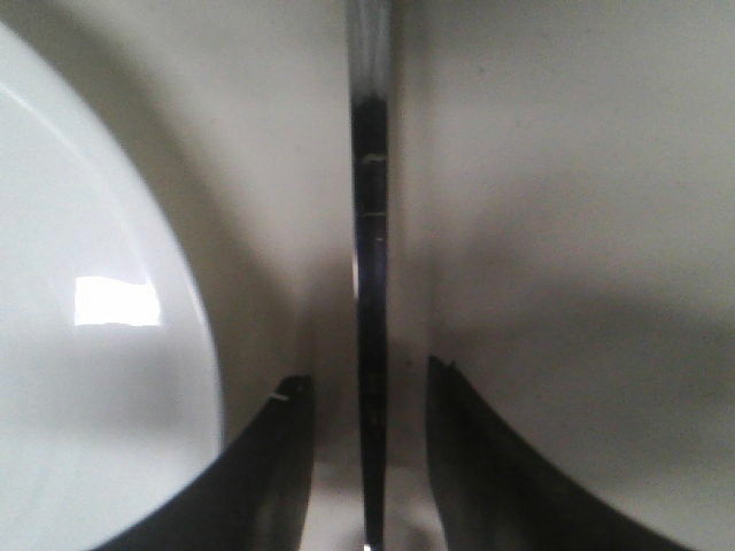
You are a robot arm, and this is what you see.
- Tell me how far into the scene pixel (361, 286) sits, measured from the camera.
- 123mm
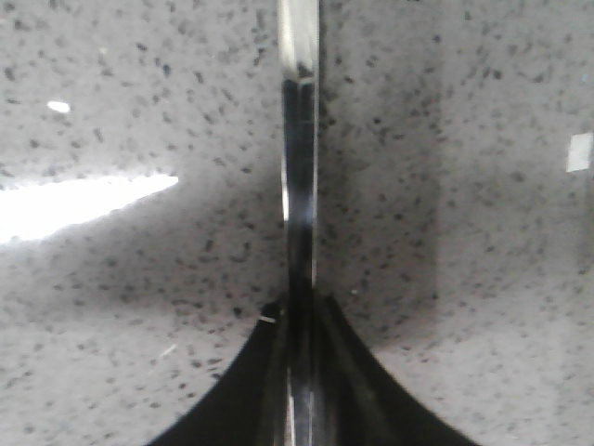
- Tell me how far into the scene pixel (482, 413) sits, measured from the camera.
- 145mm
